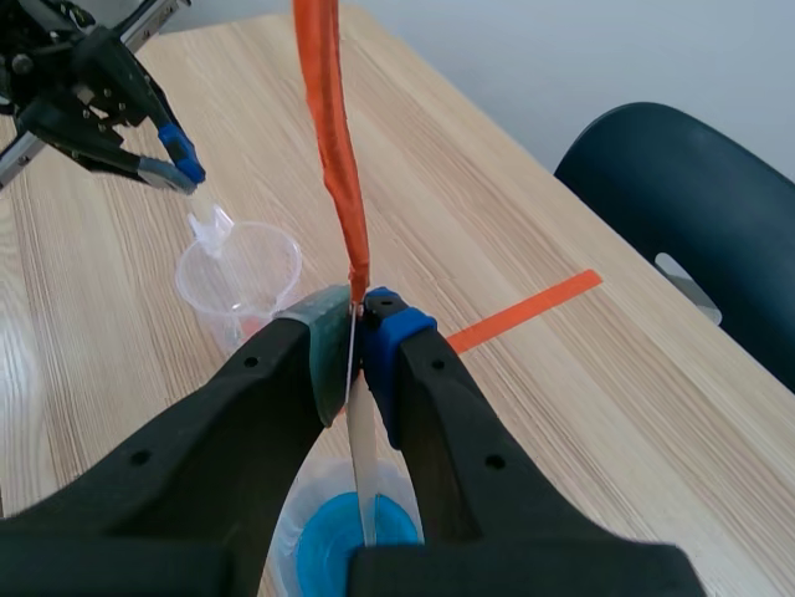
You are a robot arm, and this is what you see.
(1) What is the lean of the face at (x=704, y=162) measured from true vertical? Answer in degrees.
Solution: 44 deg
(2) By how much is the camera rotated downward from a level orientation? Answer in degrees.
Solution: 54 deg
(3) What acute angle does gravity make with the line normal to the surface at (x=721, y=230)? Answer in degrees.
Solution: 67 deg
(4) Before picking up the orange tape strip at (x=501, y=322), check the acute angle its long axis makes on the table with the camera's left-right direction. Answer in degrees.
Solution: 29 deg
